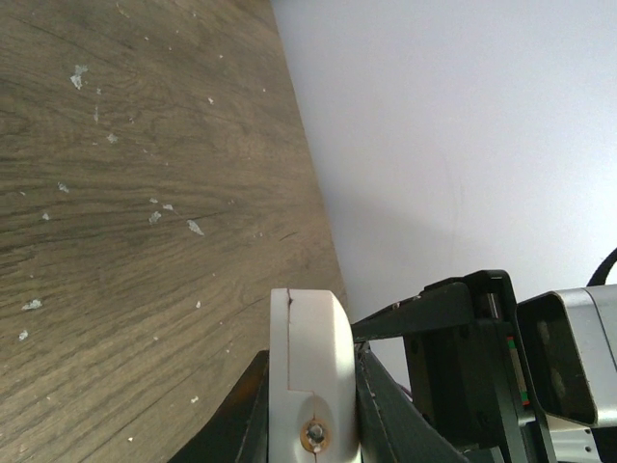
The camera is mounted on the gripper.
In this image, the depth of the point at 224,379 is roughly 34.3 cm.
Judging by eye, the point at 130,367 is 25.4 cm from the camera.
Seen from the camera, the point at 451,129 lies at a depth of 69.8 cm.
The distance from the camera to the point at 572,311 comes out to 12.0 cm.
